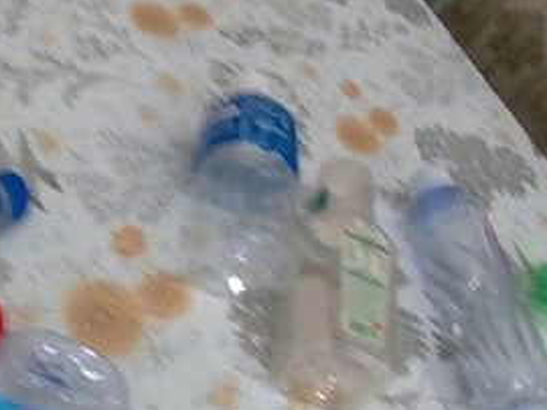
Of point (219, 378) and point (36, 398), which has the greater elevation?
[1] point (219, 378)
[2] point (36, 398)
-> 2
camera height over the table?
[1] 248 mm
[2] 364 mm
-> 2
